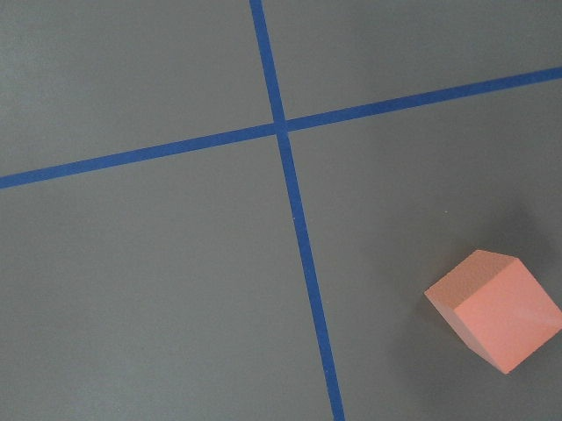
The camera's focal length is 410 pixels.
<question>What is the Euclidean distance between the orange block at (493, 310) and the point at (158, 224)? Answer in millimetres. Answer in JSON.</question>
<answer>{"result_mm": 273}</answer>
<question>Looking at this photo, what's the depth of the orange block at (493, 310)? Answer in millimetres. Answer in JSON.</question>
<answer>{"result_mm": 296}</answer>
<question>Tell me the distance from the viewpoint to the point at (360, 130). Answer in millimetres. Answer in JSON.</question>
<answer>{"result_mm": 351}</answer>
